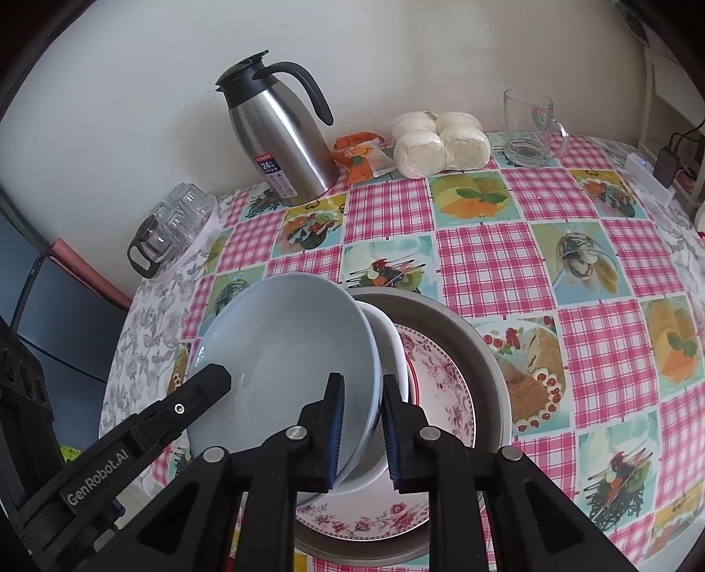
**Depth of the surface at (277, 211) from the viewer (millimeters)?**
463 millimeters

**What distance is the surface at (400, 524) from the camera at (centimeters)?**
14.6 centimeters

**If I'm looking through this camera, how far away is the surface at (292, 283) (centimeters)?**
14.1 centimeters

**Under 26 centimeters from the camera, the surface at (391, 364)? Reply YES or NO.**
YES

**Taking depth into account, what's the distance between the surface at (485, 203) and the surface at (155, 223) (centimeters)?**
68.2 centimeters

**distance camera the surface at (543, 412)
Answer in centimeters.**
18.9 centimeters

